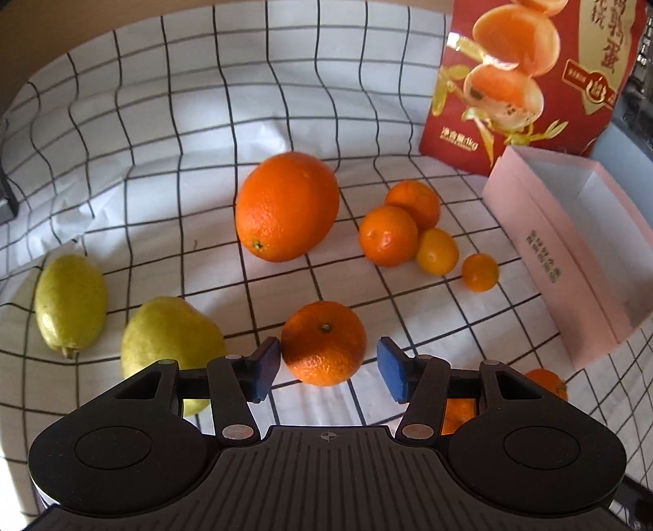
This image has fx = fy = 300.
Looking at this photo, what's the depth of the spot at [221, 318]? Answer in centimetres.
19.4 cm
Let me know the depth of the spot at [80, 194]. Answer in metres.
0.201 m
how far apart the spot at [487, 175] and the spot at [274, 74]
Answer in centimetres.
24.7 cm
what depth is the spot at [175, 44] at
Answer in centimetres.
19.4 cm
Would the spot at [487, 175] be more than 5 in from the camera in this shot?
Yes
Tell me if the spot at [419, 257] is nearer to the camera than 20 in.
Yes
